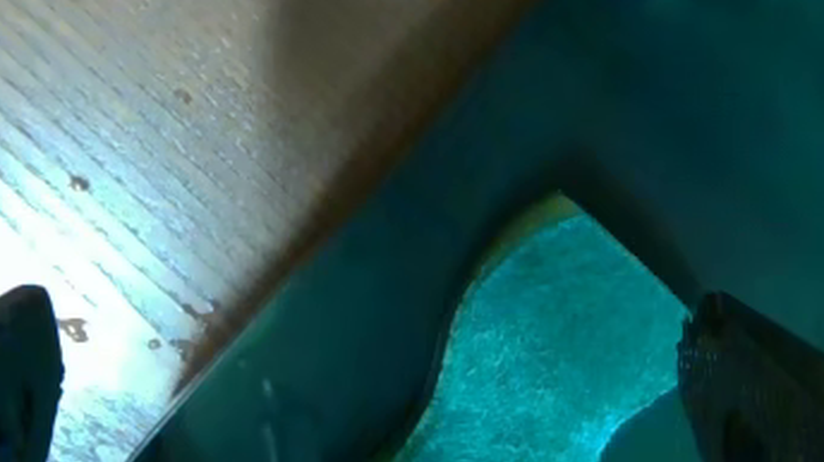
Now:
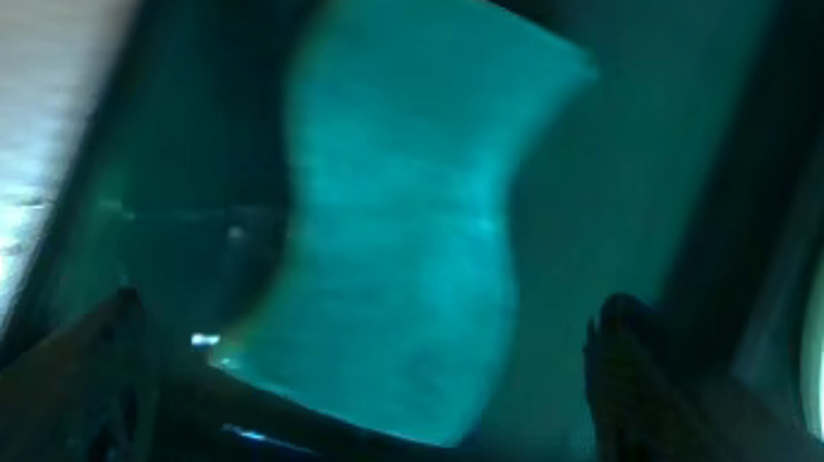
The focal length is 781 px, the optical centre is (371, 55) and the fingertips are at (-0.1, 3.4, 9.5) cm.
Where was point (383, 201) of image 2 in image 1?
[507, 421]
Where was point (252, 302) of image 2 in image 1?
out of view
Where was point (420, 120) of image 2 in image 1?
[561, 358]
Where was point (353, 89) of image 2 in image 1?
[513, 308]
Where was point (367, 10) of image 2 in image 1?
[546, 242]
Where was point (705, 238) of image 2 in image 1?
out of view
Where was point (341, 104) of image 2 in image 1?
[499, 318]
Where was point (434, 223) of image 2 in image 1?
[545, 459]
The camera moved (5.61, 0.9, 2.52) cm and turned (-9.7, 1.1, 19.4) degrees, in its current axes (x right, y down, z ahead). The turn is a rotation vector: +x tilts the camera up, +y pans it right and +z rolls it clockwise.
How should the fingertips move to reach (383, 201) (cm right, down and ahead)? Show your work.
Same point in image 1: (507, 421)
Lens distortion: small
With the camera's turn undone = (507, 421) rotated by (9.7, -1.1, -19.4) degrees = (570, 213)
Shift in x = 570 − 383 = 187 px
Pixels from centre = 570 − 371 = 199 px
Depth = (focal length × move right − pixels from centre × move ahead) ÷ shift = (781 × 5.61 − 199 × 2.52) ÷ 187 = (4381.41 − 501.48) ÷ 187 = 3879.93 ÷ 187 = 20.7 cm
Right of the camera = (x − centre x) × depth ÷ focal length = (383 − 371) × 20.7 ÷ 781 = 0.3 cm
Down from the camera = (y − centre y) × depth ÷ focal length = (201 − 55) × 20.7 ÷ 781 = 3.9 cm
From the fingertips = (right, down, depth) − fingertips = (0.3, 3.9, 20.7) − (-0.1, 3.4, 9.5) = (0.4, 0.5, 11.2) cm
Between the fingers? no
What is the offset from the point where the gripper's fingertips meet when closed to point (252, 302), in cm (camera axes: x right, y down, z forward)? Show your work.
Same point in image 1: out of view, so can't triangulate
Depth by eye ≈ 21.3 cm
Right of the camera = (x − centre x) × depth ÷ focal length = (252 − 371) × 21.3 ÷ 781 = -3.2 cm
Down from the camera = (y − centre y) × depth ÷ focal length = (302 − 55) × 21.3 ÷ 781 = 6.7 cm
From the fingertips = (right, down, depth) − fingertips = (-3.2, 6.7, 21.3) − (-0.1, 3.4, 9.5) = (-3.1, 3.3, 11.8) cm
Between the fingers? no
